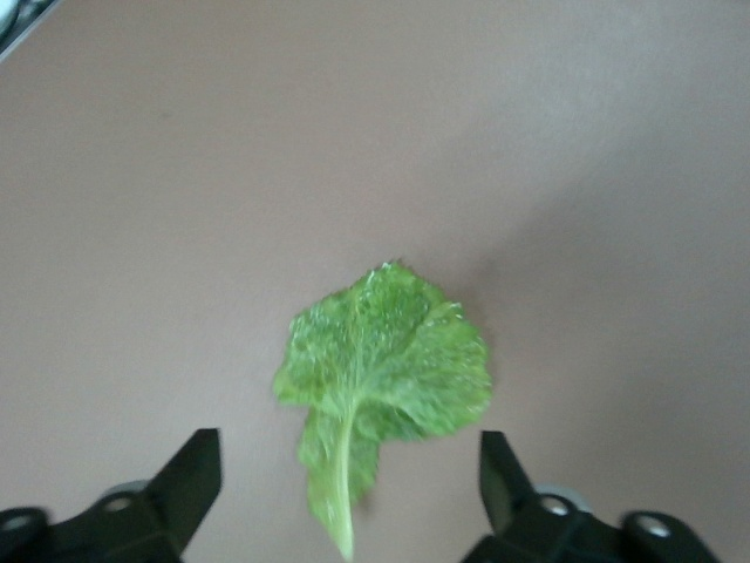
Along the line the hand is pointing, how far ahead of the fingertips does the lettuce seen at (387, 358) lie?
~11.3 cm.
Tell me whether the lettuce is above or below the gripper axis in the wrist view, and how far.
Up by 0.9 cm.
Does the lettuce appear on the right-hand side relative to the gripper? Return a boolean.
True
